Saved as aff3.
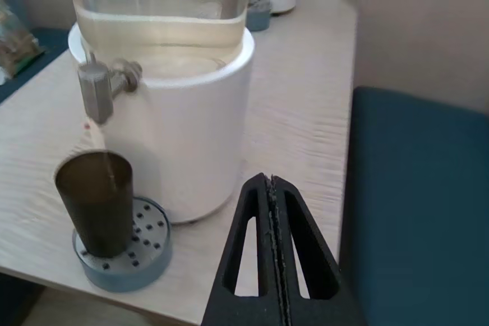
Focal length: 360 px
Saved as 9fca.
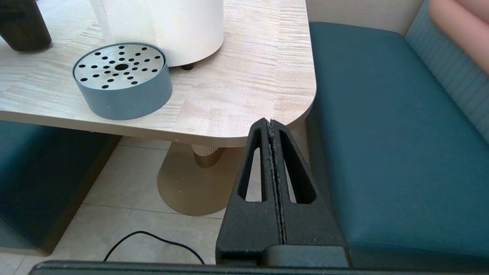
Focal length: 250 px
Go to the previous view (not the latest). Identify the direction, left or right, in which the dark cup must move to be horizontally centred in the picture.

right

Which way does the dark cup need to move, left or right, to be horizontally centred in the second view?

right

